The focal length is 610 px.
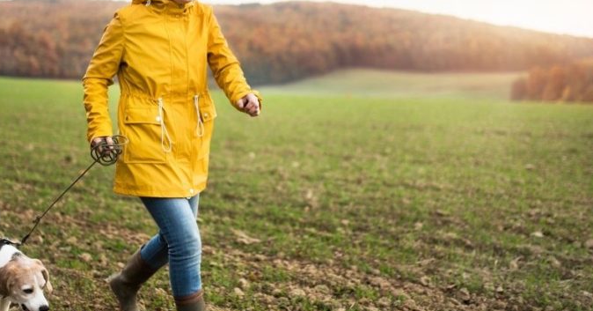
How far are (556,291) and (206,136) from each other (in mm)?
3389

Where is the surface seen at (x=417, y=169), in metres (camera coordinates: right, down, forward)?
(2.13, 0.25, 11.09)

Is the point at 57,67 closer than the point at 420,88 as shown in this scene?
Yes

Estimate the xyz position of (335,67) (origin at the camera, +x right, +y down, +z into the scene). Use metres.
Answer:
(3.43, -7.84, 55.05)

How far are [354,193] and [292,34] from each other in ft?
148

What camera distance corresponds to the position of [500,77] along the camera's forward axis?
4996cm

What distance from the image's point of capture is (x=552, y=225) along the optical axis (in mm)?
7470

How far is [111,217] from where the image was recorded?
22.9 ft

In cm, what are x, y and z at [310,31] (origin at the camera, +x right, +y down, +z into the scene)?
(118, -1113, 5519)

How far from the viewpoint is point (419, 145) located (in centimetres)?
1451

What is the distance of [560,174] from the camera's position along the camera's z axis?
10.8 m

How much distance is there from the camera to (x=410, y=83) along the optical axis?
170 ft

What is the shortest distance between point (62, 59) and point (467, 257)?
37.6 meters

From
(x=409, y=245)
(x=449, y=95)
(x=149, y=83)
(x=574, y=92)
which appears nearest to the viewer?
(x=149, y=83)

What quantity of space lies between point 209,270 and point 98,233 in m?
1.63

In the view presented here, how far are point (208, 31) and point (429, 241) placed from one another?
12.8ft

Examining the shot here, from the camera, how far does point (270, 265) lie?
18.7 feet

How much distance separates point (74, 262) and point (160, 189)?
2.44 m

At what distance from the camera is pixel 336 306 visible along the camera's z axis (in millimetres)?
4827

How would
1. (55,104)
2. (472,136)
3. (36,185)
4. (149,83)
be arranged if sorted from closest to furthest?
1. (149,83)
2. (36,185)
3. (472,136)
4. (55,104)

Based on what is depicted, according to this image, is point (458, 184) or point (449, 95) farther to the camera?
point (449, 95)

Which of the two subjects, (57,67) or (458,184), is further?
(57,67)

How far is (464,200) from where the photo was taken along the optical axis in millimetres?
8719
